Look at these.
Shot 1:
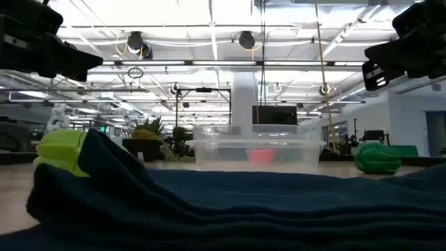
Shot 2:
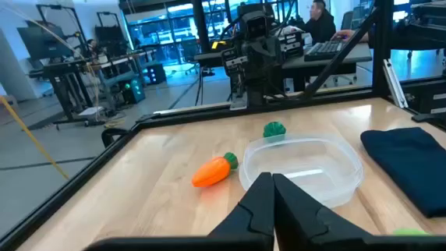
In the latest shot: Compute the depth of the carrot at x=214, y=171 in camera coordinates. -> 43.2 cm.
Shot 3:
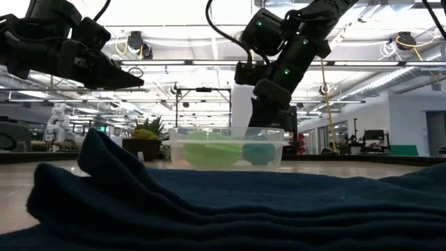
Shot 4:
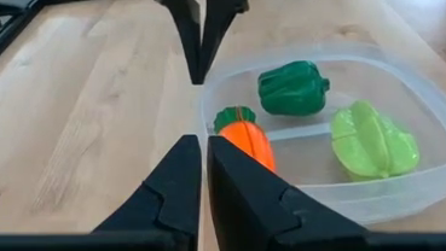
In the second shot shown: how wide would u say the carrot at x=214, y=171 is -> 3.8 cm.
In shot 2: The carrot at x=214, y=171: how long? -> 8.7 cm.
